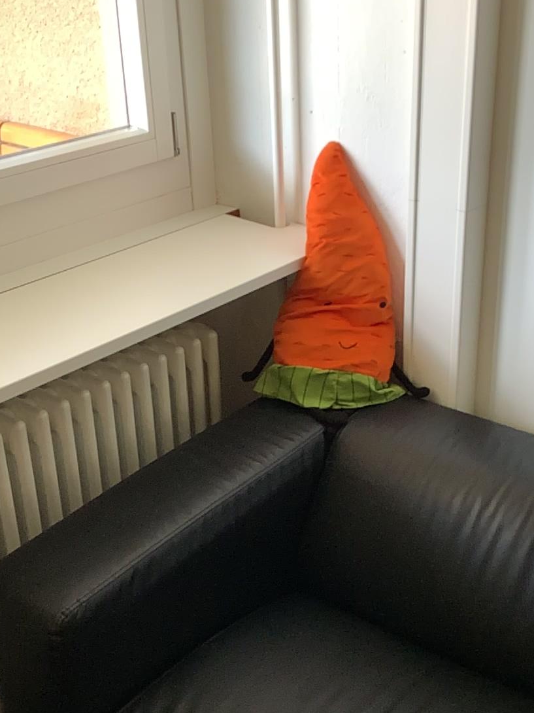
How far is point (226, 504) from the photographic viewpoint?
181 centimetres

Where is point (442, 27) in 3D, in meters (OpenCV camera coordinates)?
(0.29, -0.55, 1.73)

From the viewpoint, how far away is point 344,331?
1.97 meters

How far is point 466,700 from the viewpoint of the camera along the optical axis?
165 cm

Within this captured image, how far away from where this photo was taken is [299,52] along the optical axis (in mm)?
1999

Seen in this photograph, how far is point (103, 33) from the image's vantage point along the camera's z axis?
7.44ft

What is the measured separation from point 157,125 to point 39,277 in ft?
1.48

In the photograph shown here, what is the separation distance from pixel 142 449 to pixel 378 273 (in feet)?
1.87

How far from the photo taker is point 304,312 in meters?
1.97

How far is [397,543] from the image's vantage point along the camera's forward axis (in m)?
1.79

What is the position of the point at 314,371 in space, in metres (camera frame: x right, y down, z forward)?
(0.09, 0.03, 1.96)

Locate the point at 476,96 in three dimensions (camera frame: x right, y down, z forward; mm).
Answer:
(356, -442, 1755)

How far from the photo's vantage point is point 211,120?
219cm

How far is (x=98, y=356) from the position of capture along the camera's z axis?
5.63 ft
